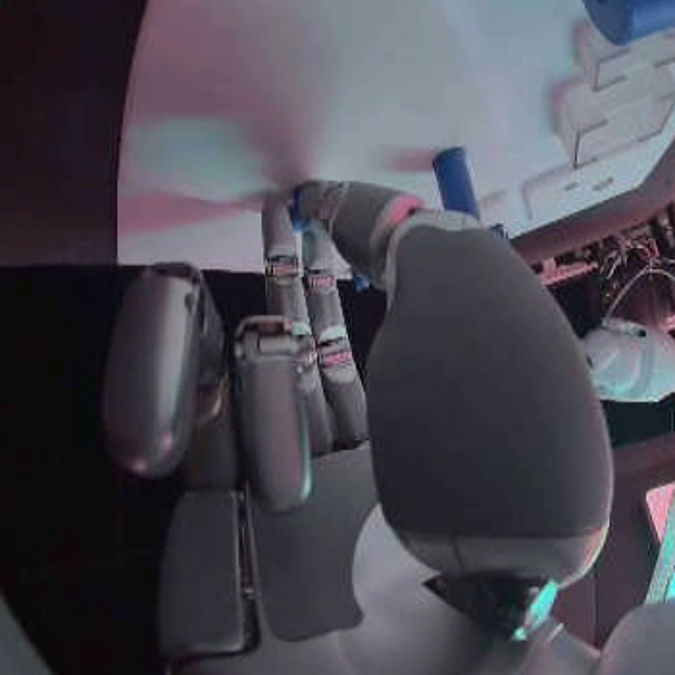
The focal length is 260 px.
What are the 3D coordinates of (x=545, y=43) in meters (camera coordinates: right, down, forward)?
(0.076, -0.088, 0.050)

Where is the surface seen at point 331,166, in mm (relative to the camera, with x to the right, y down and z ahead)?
(-4, -66, 115)

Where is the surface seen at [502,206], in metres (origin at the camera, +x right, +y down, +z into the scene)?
(0.139, -0.087, 0.177)

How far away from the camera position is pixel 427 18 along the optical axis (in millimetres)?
51

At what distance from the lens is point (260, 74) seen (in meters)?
0.063

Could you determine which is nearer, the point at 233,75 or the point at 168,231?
the point at 233,75

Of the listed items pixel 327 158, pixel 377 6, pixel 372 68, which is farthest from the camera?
pixel 327 158

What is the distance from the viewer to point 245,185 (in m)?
0.114

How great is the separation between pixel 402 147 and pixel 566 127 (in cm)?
9.3

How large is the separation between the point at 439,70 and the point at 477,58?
0.052 ft

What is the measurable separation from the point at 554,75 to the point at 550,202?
155mm

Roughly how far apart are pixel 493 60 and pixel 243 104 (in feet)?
0.310

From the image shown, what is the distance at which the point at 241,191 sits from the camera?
118 mm

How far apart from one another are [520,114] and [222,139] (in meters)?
0.139

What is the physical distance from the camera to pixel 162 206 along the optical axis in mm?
111

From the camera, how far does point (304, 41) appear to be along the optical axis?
57mm

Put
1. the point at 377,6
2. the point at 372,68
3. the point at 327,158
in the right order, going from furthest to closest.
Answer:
the point at 327,158 → the point at 372,68 → the point at 377,6

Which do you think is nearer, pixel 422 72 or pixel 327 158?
pixel 422 72

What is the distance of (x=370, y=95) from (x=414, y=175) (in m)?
0.063

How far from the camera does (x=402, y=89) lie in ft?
0.255

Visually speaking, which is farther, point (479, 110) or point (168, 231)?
point (168, 231)

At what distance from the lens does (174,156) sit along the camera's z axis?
84 millimetres

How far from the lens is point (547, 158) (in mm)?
121
